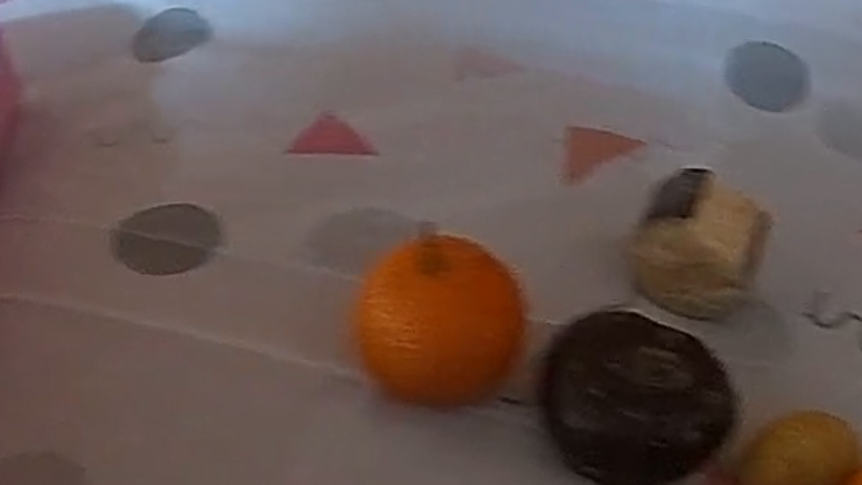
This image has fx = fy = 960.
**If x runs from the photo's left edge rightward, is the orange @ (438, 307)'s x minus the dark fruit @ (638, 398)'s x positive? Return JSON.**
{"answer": "no"}

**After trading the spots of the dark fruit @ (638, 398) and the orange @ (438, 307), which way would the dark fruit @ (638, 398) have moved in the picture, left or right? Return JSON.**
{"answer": "left"}

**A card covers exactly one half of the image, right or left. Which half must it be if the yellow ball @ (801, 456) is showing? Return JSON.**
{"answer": "left"}

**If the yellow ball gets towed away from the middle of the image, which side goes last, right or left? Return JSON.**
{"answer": "left"}

